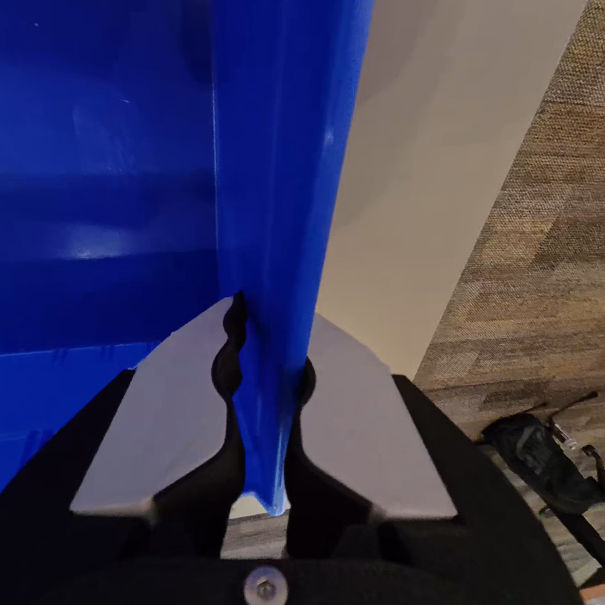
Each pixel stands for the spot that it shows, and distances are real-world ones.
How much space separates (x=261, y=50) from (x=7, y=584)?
0.119 m

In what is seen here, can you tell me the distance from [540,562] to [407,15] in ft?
0.584

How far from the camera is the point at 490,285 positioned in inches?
52.68

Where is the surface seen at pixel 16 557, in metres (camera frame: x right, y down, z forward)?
(-0.043, 0.039, 0.047)

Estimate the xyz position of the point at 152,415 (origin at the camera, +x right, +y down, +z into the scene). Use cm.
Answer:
(-3.3, 2.5, 7.4)

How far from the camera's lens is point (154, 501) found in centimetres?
5.7

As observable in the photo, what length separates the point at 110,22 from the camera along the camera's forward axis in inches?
5.01

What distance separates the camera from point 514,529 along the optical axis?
61 millimetres

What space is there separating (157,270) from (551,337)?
1.784 m

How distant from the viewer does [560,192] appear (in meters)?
1.206

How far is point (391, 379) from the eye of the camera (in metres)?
0.093

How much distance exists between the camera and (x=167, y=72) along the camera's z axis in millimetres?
140

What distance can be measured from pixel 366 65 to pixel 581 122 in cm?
122.3

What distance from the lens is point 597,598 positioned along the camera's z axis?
4.378 ft

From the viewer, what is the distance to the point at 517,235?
1.250 metres

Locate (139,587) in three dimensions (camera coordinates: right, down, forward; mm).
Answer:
(-22, 38, 43)

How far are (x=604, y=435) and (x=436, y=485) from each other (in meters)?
2.933
